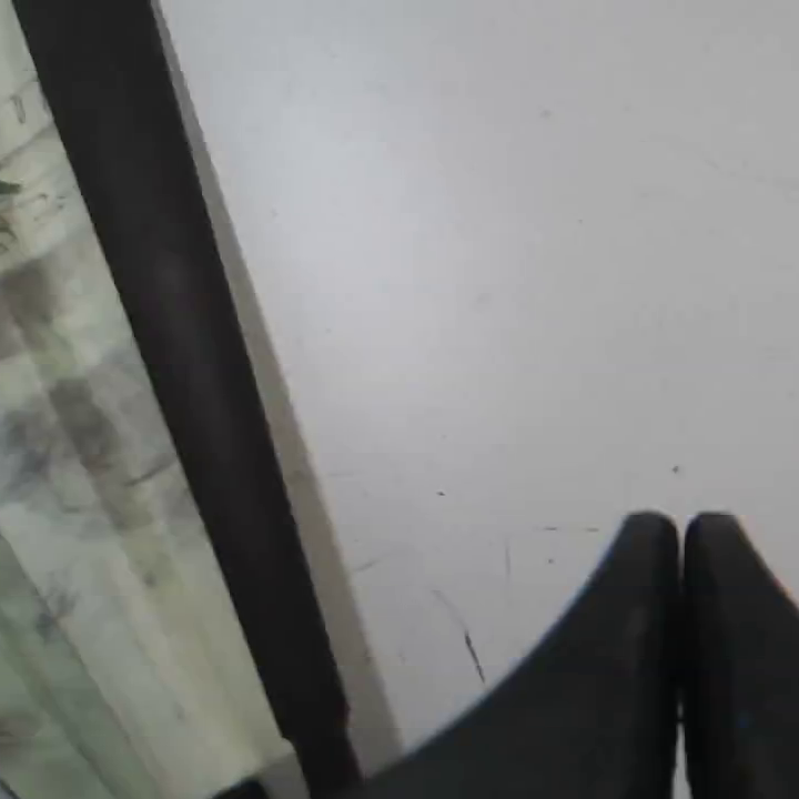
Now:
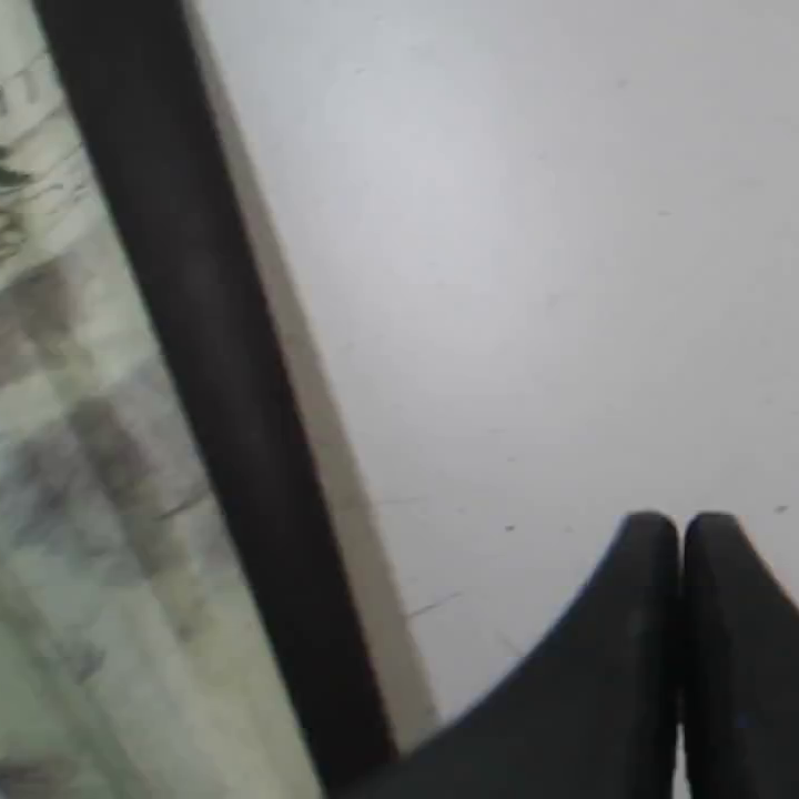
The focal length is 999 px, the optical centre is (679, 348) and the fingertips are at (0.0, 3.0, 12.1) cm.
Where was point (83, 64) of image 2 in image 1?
[67, 90]
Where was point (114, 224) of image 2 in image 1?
[93, 230]
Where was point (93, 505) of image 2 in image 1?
[70, 470]
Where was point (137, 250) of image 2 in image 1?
[112, 253]
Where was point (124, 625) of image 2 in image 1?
[96, 572]
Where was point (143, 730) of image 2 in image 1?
[111, 663]
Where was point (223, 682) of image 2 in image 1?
[182, 624]
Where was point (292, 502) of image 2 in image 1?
[249, 469]
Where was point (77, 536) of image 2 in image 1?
[55, 496]
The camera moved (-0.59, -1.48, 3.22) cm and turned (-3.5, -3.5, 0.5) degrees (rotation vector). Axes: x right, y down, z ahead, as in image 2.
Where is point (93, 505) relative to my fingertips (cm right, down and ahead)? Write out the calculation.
In image 1: (70, 470)
Lens distortion: small
Corrected for the turn = (70, 470) rotated by (3.5, 3.5, -0.5) degrees = (155, 410)
Shift in y = 410 - 505 = -95 px
Pixels from centre = 410 - 348 = 62 px
Depth = (focal length * move down - pixels from centre * move ahead) / shift = (999 * (-1.48) - 62 * 3.22) / (-95) = (-1478.52 - 199.64) / (-95) = -1678.16 / (-95) = 17.7 cm
Right of the camera = (x - centre x) * depth / focal length = (93 - 679) * 17.7 / 999 = -10.4 cm
Down from the camera = (y - centre y) * depth / focal length = (505 - 348) * 17.7 / 999 = 2.8 cm
From the fingertips = (right, down, depth) - fingertips = (-10.4, 2.8, 17.7) - (0.0, 3.0, 12.1) = (-10.4, -0.2, 5.6) cm
Between the fingers? no
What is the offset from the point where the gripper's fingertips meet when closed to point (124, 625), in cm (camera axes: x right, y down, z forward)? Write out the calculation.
In image 1: (96, 572)
Lens distortion: small
Corrected for the turn = (96, 572) rotated by (3.5, 3.5, -0.5) degrees = (183, 507)
Shift in y = 507 - 625 = -118 px
Pixels from centre = 507 - 348 = 159 px
Depth = (focal length * move down - pixels from centre * move ahead) / shift = (999 * (-1.48) - 159 * 3.22) / (-118) = (-1478.52 - 511.98) / (-118) = -1990.5 / (-118) = 16.9 cm
Right of the camera = (x - centre x) * depth / focal length = (124 - 679) * 16.9 / 999 = -9.4 cm
Down from the camera = (y - centre y) * depth / focal length = (625 - 348) * 16.9 / 999 = 4.7 cm
From the fingertips = (right, down, depth) - fingertips = (-9.4, 4.7, 16.9) - (0.0, 3.0, 12.1) = (-9.4, 1.7, 4.8) cm
Between the fingers? no
